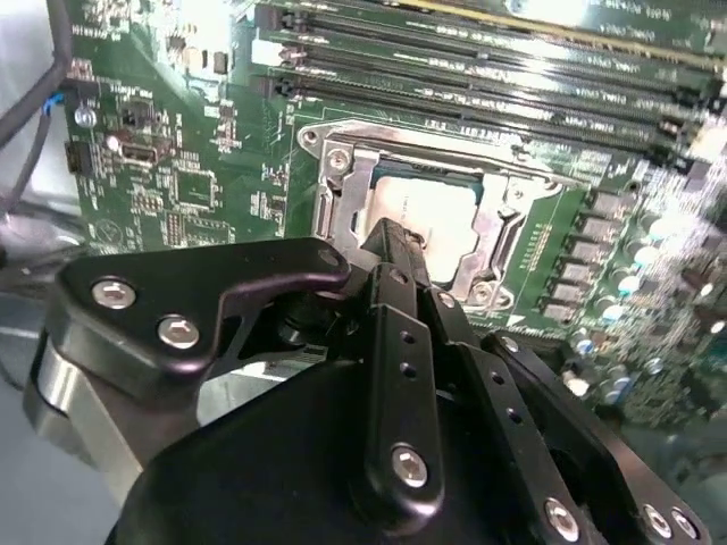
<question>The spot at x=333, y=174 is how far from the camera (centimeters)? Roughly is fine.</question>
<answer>About 18 centimeters.</answer>
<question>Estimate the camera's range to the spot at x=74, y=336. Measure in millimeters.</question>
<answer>About 65 millimeters.</answer>
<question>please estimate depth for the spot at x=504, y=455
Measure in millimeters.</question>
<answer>About 74 millimeters.</answer>
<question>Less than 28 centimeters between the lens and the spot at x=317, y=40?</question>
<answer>Yep.</answer>
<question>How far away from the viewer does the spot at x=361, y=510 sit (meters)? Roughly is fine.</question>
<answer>About 0.06 meters.</answer>
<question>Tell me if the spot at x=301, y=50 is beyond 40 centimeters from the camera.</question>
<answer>Nope.</answer>
